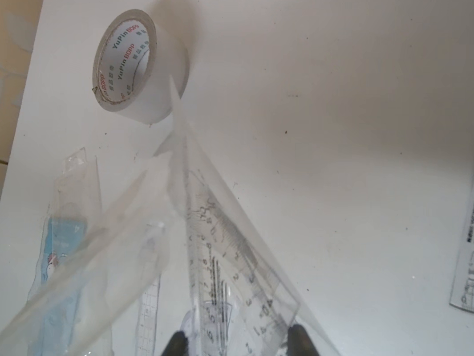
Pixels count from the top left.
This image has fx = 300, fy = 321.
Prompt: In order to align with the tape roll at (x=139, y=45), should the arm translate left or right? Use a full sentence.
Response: To grasp the tape roll at (x=139, y=45), the jaws have to slide left.

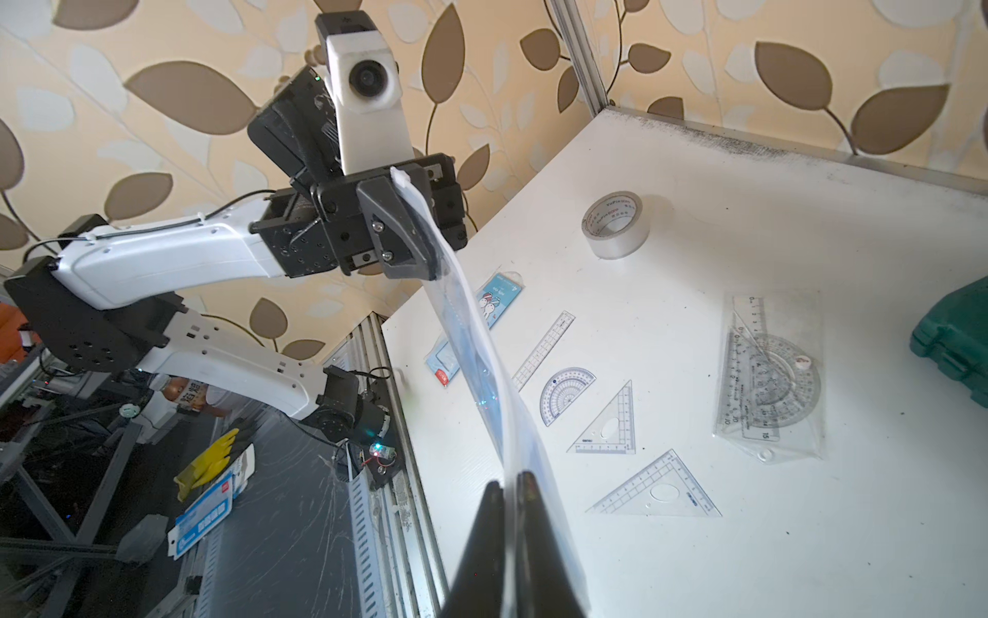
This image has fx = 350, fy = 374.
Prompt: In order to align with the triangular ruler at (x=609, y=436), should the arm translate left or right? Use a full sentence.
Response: To grasp the triangular ruler at (x=609, y=436), the jaws have to slide right.

